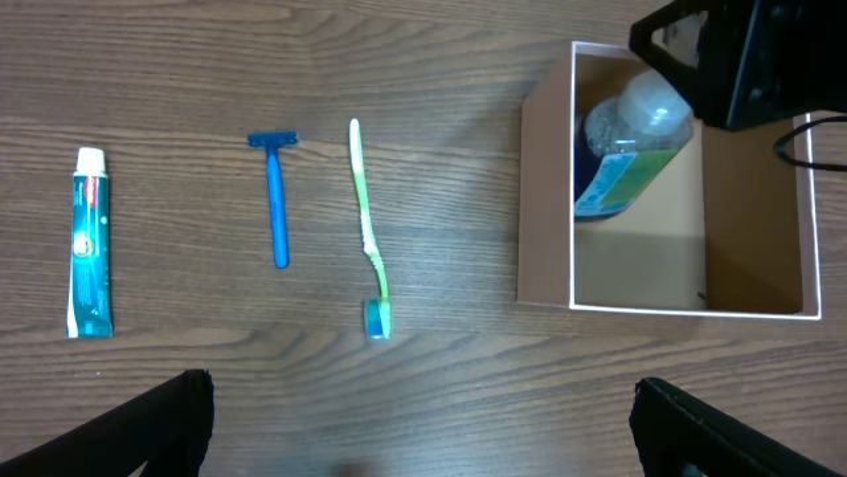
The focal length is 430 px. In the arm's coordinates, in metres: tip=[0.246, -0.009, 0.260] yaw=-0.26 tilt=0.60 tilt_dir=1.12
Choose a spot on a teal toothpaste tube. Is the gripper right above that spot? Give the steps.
Teal toothpaste tube: at (89, 306)
Going straight down, the gripper lands at: (381, 321)
Gap right in the picture ≈ -0.224 m
Gap up in the picture ≈ 0.009 m
Picture right, in the arm's axes = (cos(yaw), sin(yaw)) = (cos(-0.26), sin(-0.26)) = (0.966, -0.257)
Picture up, in the arm's axes = (-sin(yaw), cos(yaw)) = (0.257, 0.966)
Move = gap right × picture right + gap up × picture up = -0.224 × (0.966, -0.257) + 0.009 × (0.257, 0.966) = (-0.214, 0.066) m
Goal = tip + move = (0.246, -0.009) + (-0.214, 0.066) = (0.032, 0.057) m
Distance to move = √((-0.214)² + 0.066²) = 0.224 m
Lined up (within 0.02 m)? 0.224 ≥ 0.02, so no
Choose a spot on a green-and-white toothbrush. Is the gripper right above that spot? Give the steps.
Green-and-white toothbrush: at (377, 305)
Going straight down, the gripper lands at: (381, 321)
Gap right in the picture ≈ -0.003 m
Gap up in the picture ≈ 0.013 m
Picture right, in the arm's axes = (cos(yaw), sin(yaw)) = (cos(-0.26), sin(-0.26)) = (0.966, -0.257)
Picture up, in the arm's axes = (-sin(yaw), cos(yaw)) = (0.257, 0.966)
Move = gap right × picture right + gap up × picture up = -0.003 × (0.966, -0.257) + 0.013 × (0.257, 0.966) = (0.000, 0.013) m
Goal = tip + move = (0.246, -0.009) + (0.000, 0.013) = (0.246, 0.004) m
Distance to move = √(0.000² + 0.013²) = 0.013 m
Lined up (within 0.02 m)? 0.013 < 0.02, so yes
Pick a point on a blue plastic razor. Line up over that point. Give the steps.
Blue plastic razor: at (271, 141)
Going straight down, the gripper lands at: (381, 321)
Gap right in the picture ≈ -0.095 m
Gap up in the picture ≈ 0.148 m
Picture right, in the arm's axes = (cos(yaw), sin(yaw)) = (cos(-0.26), sin(-0.26)) = (0.966, -0.257)
Picture up, in the arm's axes = (-sin(yaw), cos(yaw)) = (0.257, 0.966)
Move = gap right × picture right + gap up × picture up = -0.095 × (0.966, -0.257) + 0.148 × (0.257, 0.966) = (-0.054, 0.167) m
Goal = tip + move = (0.246, -0.009) + (-0.054, 0.167) = (0.192, 0.158) m
Distance to move = √((-0.054)² + 0.167²) = 0.176 m
Lined up to begin with (within 0.02 m)? 0.176 ≥ 0.02, so no
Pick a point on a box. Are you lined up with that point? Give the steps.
Box: at (704, 252)
Going straight down, the gripper lands at: (381, 321)
Gap right in the picture ≈ 0.304 m
Gap up in the picture ≈ 0.065 m
Picture right, in the arm's axes = (cos(yaw), sin(yaw)) = (cos(-0.26), sin(-0.26)) = (0.966, -0.257)
Picture up, in the arm's axes = (-sin(yaw), cos(yaw)) = (0.257, 0.966)
Move = gap right × picture right + gap up × picture up = 0.304 × (0.966, -0.257) + 0.065 × (0.257, 0.966) = (0.310, -0.015) m
Goal = tip + move = (0.246, -0.009) + (0.310, -0.015) = (0.556, -0.024) m
Distance to move = √(0.310² + (-0.015)²) = 0.310 m
Lined up (within 0.02 m)? 0.310 ≥ 0.02, so no
